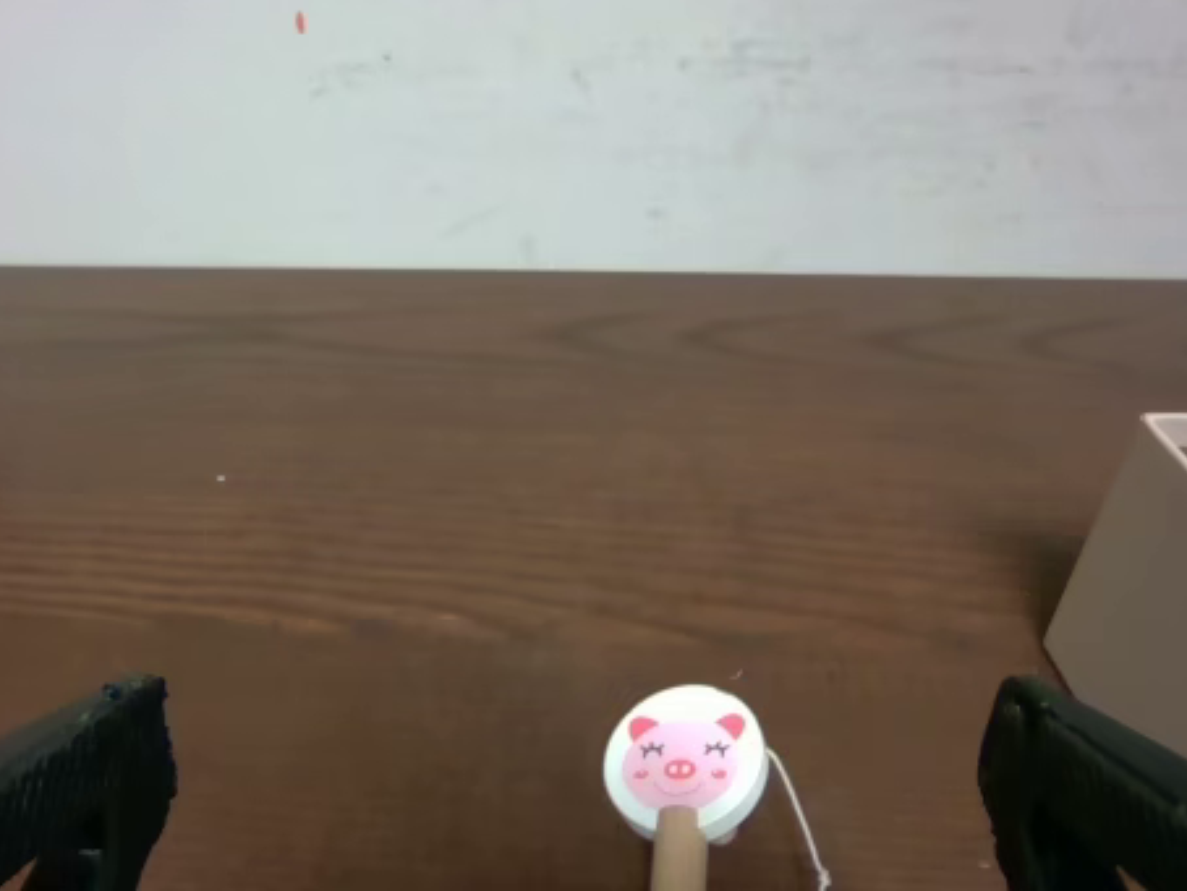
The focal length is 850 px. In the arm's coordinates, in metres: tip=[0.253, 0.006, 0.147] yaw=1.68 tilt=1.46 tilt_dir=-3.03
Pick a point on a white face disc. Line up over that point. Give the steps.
White face disc: at (683, 748)
Going straight down, the gripper lands: below the image
Gap right in the image ~ 0.036 m
Gap up in the image ~ 0.102 m
Image right, in the arm's axes = (cos(yaw), sin(yaw)) = (cos(1.68), sin(1.68)) = (-0.109, 0.994)
Image up, in the arm's axes = (-sin(yaw), cos(yaw)) = (-0.994, -0.109)
Move = gap right * image right + gap up * image up = 0.036 * (-0.109, 0.994) + 0.102 * (-0.994, -0.109) = (-0.105, 0.025) m
Target = tip + move = (0.253, 0.006) + (-0.105, 0.025) = (0.148, 0.031) m
Distance to move = sqrt((-0.105)**2 + 0.025**2) = 0.108 m
Lined up already (within 0.02 m)? 0.108 >= 0.02, so no
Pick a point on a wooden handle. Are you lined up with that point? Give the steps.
Wooden handle: at (678, 840)
Going straight down, the gripper lands: below the image
Gap right in the image ~ 0.032 m
Gap up in the image ~ 0.072 m
Image right, in the arm's axes = (cos(yaw), sin(yaw)) = (cos(1.68), sin(1.68)) = (-0.109, 0.994)
Image up, in the arm's axes = (-sin(yaw), cos(yaw)) = (-0.994, -0.109)
Move = gap right * image right + gap up * image up = 0.032 * (-0.109, 0.994) + 0.072 * (-0.994, -0.109) = (-0.075, 0.024) m
Target = tip + move = (0.253, 0.006) + (-0.075, 0.024) = (0.178, 0.030) m
Distance to move = sqrt((-0.075)**2 + 0.024**2) = 0.079 m
Lined up (within 0.02 m)? 0.079 >= 0.02, so no
